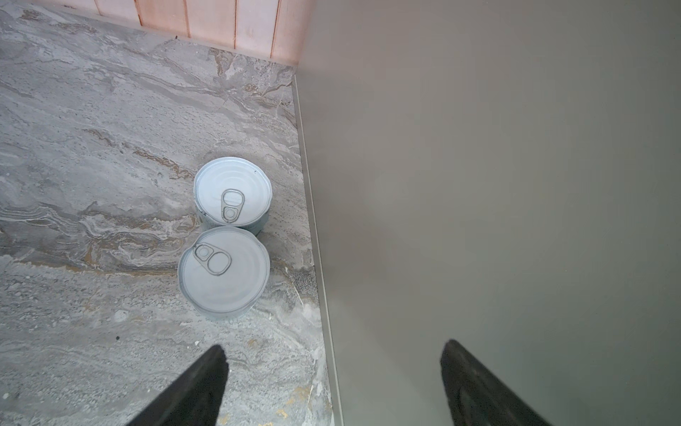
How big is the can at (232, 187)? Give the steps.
Real size ≈ 7.0 cm
Opposite edges: (227, 224), (238, 157)
Apparent size = √((238 - 227)² + (224 - 157)²) = 68 px
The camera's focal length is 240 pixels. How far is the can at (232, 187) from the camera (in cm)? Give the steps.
Distance from the camera = focal length · real size / apparent size = 240 · 7.0 / 68 = 24.7 cm
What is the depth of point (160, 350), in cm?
22.2
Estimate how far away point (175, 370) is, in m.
0.220
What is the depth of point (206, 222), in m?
0.233
